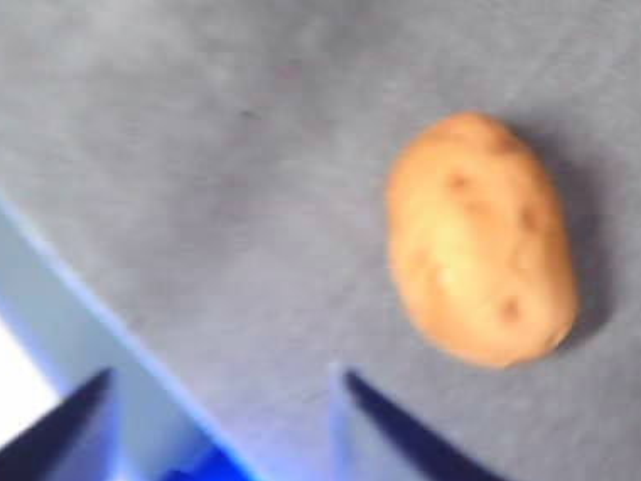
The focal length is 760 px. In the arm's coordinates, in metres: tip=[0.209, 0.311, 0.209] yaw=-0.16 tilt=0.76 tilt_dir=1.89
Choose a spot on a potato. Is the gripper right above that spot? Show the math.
Potato: pixel (483, 242)
Where the gripper would land: (423, 434)
Gap right in the picture ≈ 0.034 m
Gap up in the picture ≈ 0.062 m
Picture right, in the arm's axes = (cos(yaw), sin(yaw)) = (cos(-0.16), sin(-0.16)) = (0.987, -0.159)
Picture up, in the arm's axes = (-sin(yaw), cos(yaw)) = (0.159, 0.987)
Move = gap right * picture right + gap up * picture up = 0.034 * (0.987, -0.159) + 0.062 * (0.159, 0.987) = (0.043, 0.056) m
Goal = tip + move = (0.209, 0.311) + (0.043, 0.056) = (0.252, 0.367) m
Distance to move = sqrt(0.043^2 + 0.056^2) = 0.071 m
Lined up (within 0.02 m)? 0.071 >= 0.02, so no
